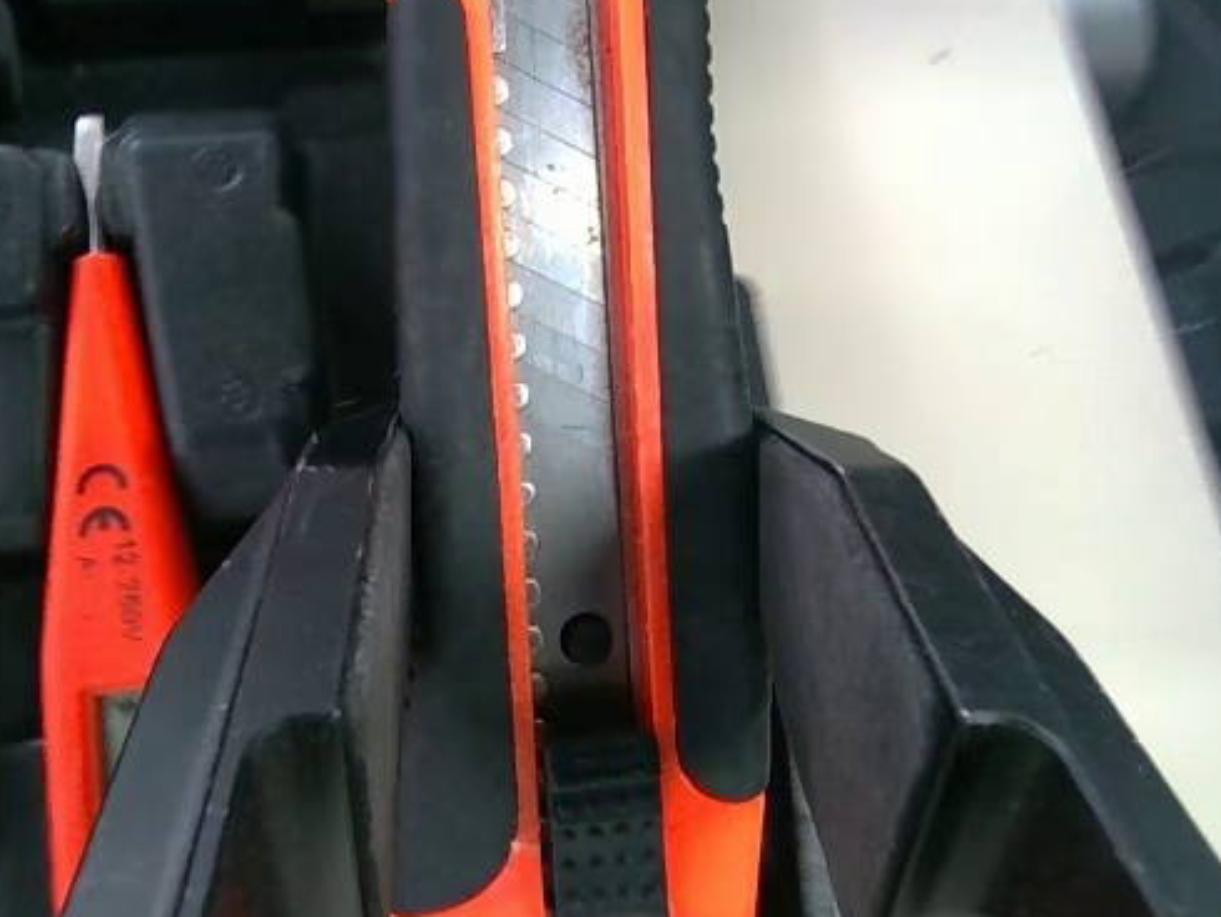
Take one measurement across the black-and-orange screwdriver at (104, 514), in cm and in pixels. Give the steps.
Real size ≈ 1.4 cm
Endpoints: (53, 511), (180, 520)
Apparent size = √((180 − 53)² + (520 − 511)²) = 127 px
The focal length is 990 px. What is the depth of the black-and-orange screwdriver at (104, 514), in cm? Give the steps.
Depth = focal length × real size / apparent size = 990 × 1.4 / 127 = 10.9 cm
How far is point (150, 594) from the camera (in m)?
0.107
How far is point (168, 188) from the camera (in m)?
0.117
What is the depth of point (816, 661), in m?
0.084
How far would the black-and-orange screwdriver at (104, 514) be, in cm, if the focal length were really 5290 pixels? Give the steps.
Depth = focal length × real size / apparent size = 5290 × 1.4 / 127 = 58.3 cm
